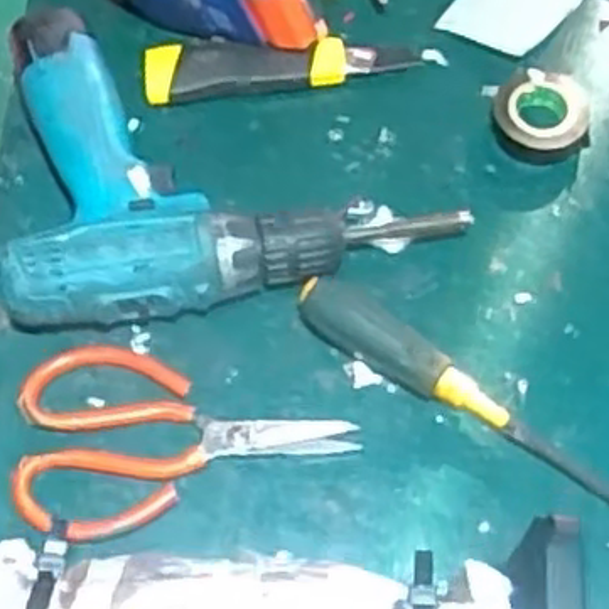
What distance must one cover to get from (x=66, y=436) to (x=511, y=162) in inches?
12.50

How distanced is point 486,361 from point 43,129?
0.29 m

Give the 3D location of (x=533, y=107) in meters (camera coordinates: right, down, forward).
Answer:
(0.146, -0.125, 0.687)

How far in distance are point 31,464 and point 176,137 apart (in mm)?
232

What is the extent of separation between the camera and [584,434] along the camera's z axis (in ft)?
1.92

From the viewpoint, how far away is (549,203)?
0.66 meters

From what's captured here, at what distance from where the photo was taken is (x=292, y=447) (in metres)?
0.59

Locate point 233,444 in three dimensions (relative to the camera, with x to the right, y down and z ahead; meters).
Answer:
(-0.039, 0.076, 0.585)

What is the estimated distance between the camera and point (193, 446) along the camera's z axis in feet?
1.92

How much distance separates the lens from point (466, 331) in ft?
2.05

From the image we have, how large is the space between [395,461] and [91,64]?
291 mm

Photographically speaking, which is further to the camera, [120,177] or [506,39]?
[506,39]

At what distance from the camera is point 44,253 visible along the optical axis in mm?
586

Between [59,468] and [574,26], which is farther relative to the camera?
[574,26]

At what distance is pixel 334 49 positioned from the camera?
69.7 cm

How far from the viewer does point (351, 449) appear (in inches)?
23.30

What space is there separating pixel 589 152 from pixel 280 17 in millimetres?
208

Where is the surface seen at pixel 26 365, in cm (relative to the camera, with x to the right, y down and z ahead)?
(-15.7, 3.5, 61.3)

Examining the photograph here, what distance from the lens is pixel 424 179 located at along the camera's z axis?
2.208 feet

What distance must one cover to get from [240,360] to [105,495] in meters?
0.11

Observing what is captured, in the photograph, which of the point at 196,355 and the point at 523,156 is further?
the point at 523,156
